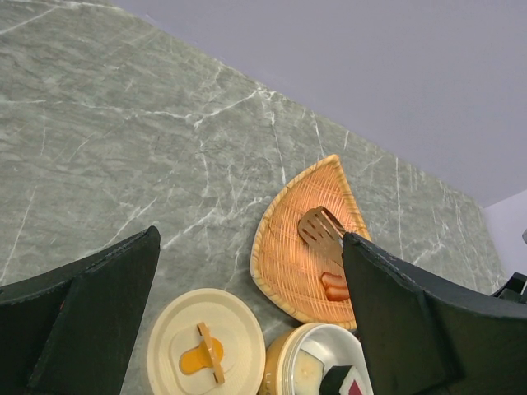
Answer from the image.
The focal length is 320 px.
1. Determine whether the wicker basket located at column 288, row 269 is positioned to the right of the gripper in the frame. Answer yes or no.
Yes.
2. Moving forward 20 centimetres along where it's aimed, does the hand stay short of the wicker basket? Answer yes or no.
No.
